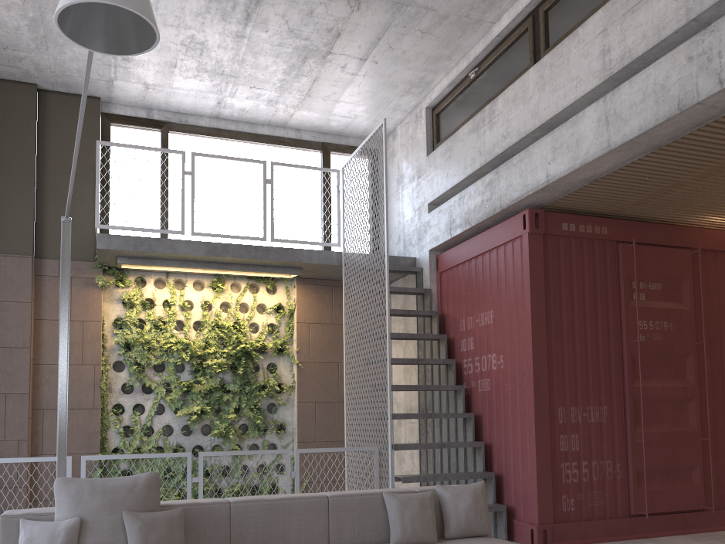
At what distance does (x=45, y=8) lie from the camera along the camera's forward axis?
6708mm

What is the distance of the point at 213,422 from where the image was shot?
8.13 m

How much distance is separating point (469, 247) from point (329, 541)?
4.05 meters

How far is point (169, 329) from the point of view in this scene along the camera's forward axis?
817cm

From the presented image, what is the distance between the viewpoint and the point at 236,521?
12.9ft

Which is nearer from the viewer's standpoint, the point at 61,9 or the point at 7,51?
the point at 61,9

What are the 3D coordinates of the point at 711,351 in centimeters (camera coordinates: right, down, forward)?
(359, 82, 689)

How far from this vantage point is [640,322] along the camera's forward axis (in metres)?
6.59

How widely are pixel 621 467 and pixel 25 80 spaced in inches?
300

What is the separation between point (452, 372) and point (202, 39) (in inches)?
169

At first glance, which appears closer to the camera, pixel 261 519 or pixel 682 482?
pixel 261 519

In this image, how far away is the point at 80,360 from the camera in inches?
301

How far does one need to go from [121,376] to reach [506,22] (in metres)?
5.63

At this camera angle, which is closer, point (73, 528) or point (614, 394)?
point (73, 528)

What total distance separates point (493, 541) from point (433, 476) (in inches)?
80.1

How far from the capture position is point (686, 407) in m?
6.62

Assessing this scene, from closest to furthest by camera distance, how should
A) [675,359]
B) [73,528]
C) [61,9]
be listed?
[61,9]
[73,528]
[675,359]

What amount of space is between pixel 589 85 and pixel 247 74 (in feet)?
13.0

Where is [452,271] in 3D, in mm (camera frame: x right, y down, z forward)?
(1024, 2, 7742)

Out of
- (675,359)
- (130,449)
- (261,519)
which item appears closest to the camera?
(261,519)

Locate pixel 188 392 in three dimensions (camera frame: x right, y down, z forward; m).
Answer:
(-2.16, 1.49, 8.30)

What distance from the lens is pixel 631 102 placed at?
507 cm

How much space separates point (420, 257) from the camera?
8.32 meters
